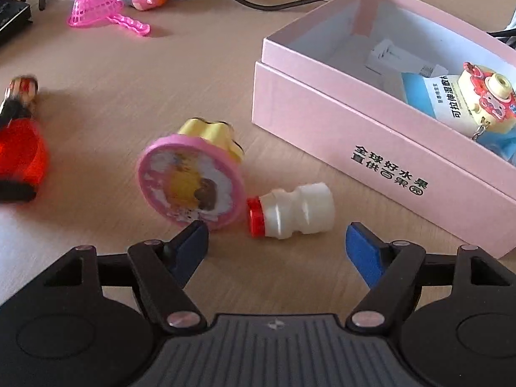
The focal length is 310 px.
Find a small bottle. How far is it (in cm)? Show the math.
Location: (279, 213)
Edge pixels: (248, 218), (334, 206)
Size in the image = √((334 − 248)² + (218 − 206)²) = 87 px
Physical size ≈ 4.5 cm
Depth = focal length × physical size ÷ size in the image = 310 × 4.5 ÷ 87 = 16.0 cm
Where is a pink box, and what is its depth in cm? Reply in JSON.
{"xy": [317, 96], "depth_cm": 16.9}
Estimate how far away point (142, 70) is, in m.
0.255
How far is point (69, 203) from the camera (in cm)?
16.5
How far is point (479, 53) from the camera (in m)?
0.252
